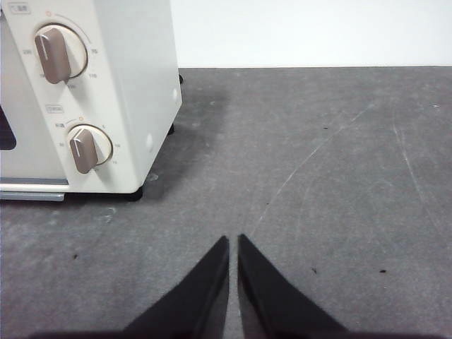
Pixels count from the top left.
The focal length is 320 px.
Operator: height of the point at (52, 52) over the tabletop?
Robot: Its height is 157 mm.
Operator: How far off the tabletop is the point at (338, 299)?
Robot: It's 0 mm up.
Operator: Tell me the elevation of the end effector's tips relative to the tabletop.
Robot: I'd estimate 114 mm.
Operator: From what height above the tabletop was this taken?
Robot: It's 207 mm up.
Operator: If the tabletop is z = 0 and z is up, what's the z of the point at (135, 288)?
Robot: It's 0 mm up.
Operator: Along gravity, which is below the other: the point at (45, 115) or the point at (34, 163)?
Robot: The point at (34, 163) is lower.
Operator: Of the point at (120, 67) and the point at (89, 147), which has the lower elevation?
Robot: It's the point at (89, 147).
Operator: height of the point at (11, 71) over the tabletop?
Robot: It's 139 mm up.
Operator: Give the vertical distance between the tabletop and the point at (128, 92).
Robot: Its height is 117 mm.
